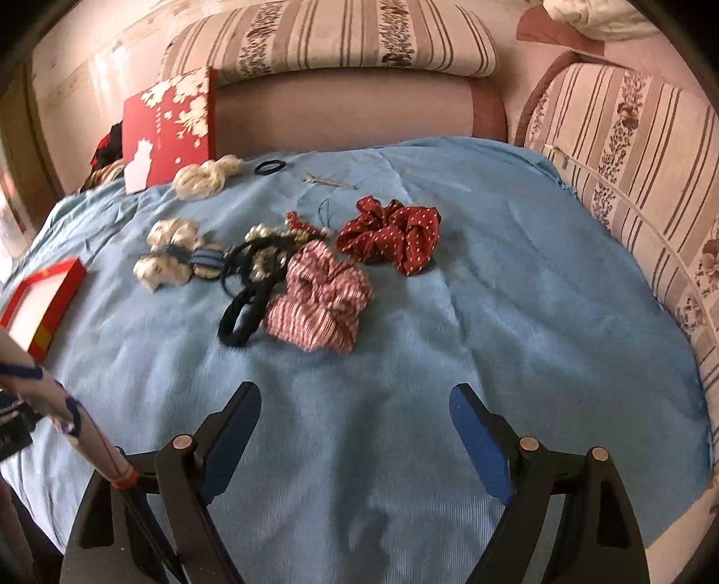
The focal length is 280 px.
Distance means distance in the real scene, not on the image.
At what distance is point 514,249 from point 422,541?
0.273 metres

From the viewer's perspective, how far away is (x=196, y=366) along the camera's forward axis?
7.21 inches

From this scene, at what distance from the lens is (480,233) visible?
0.873ft

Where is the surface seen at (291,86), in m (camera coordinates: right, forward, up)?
(-0.127, 0.408, 0.447)

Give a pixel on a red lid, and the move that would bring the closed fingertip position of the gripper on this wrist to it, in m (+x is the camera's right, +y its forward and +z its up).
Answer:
[173,130], offset (-0.354, 0.233, 0.383)

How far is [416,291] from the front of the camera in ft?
0.740

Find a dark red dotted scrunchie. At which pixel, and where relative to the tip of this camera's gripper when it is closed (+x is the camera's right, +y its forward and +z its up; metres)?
[391,234], offset (0.031, 0.107, 0.103)

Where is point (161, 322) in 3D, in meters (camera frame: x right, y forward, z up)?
(-0.180, 0.210, -0.012)

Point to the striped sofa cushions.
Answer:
(341, 40)

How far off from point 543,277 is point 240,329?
0.277 m

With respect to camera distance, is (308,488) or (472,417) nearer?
(472,417)

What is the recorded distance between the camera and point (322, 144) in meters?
0.493

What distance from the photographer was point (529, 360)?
174mm

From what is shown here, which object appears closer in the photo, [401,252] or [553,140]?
[401,252]

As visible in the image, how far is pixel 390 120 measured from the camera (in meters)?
0.461

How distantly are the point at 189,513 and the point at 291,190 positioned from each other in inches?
14.62

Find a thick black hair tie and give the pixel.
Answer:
[240,319]

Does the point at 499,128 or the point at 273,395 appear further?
the point at 499,128

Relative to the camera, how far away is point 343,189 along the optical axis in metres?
0.343

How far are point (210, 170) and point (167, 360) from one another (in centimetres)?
32.6

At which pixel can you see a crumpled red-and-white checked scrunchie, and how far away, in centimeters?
(321, 298), 18.9 centimeters

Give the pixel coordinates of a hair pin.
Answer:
(330, 181)

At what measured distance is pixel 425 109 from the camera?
443mm
